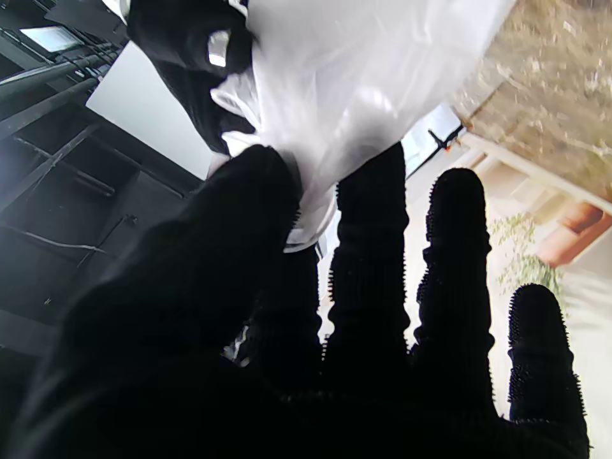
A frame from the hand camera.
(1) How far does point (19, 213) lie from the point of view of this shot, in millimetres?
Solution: 2564 millimetres
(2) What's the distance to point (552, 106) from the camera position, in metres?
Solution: 0.466 metres
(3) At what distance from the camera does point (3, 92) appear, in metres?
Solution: 2.600 metres
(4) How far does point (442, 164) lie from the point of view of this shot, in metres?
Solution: 1.119 metres
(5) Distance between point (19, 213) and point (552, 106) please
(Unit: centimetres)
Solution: 309.0 centimetres
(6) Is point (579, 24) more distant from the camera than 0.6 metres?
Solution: No
